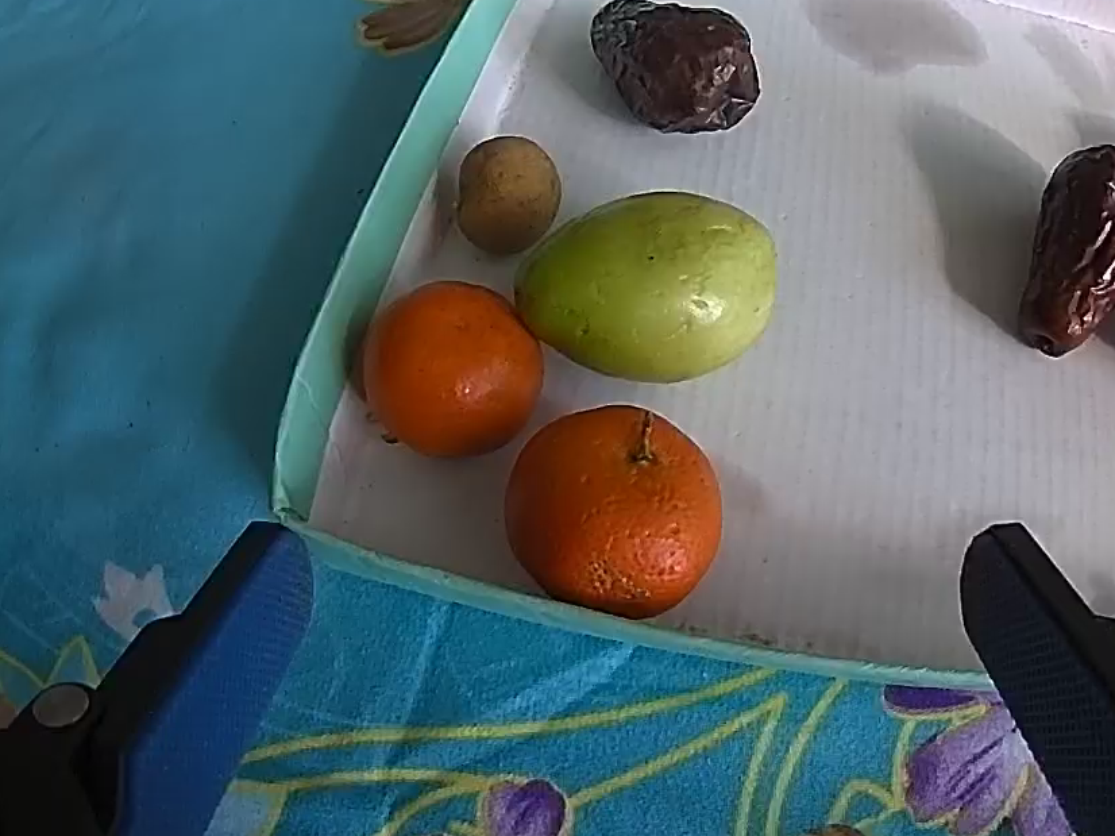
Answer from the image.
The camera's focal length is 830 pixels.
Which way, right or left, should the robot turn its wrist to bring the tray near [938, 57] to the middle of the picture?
Right.
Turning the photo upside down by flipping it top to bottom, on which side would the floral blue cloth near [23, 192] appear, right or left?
Left.
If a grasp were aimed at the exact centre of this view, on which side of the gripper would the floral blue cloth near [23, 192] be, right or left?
Left.
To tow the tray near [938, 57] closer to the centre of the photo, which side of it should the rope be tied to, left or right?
Left.
